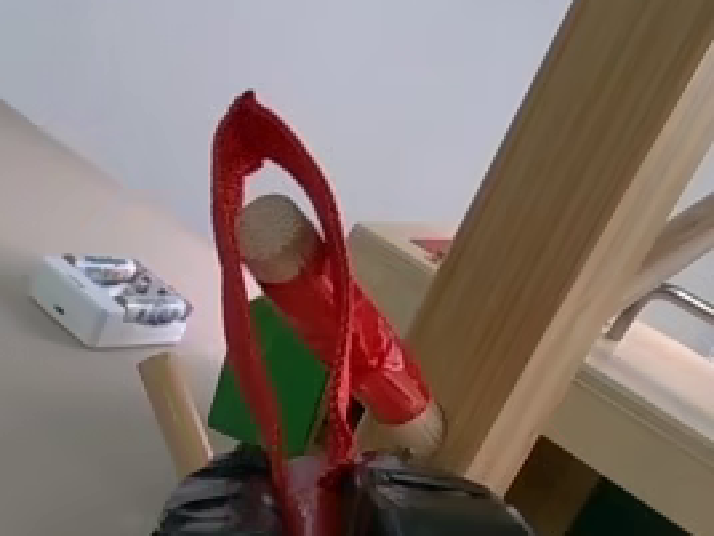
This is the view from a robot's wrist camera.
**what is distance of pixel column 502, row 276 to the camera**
159 mm

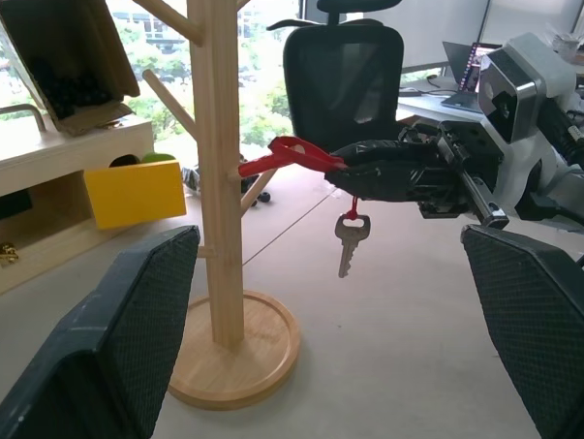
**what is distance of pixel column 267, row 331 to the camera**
342 mm

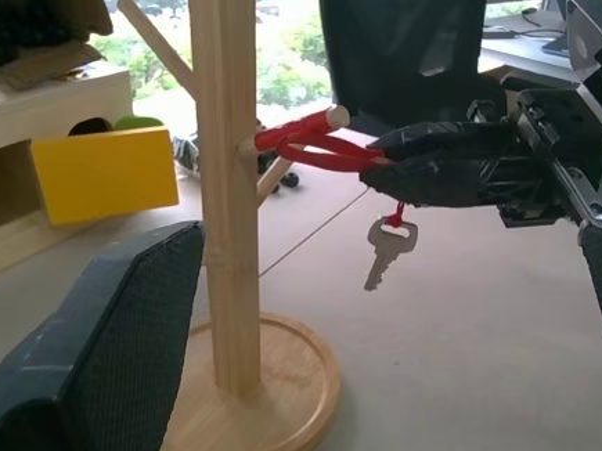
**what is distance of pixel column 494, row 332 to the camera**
393 mm

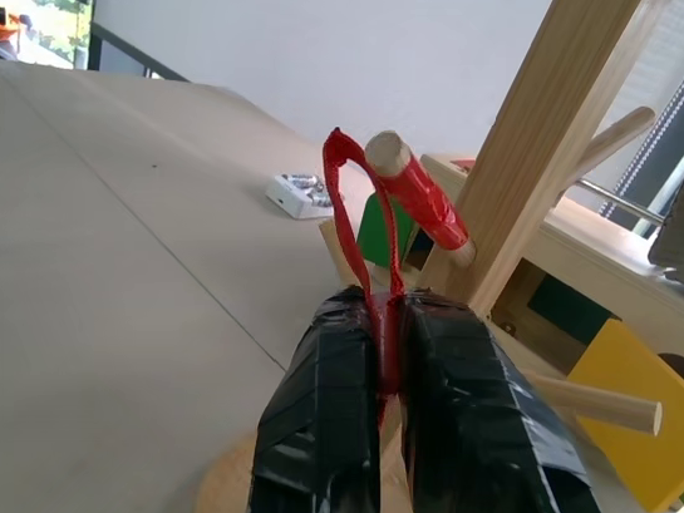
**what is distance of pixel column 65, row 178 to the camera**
412 mm

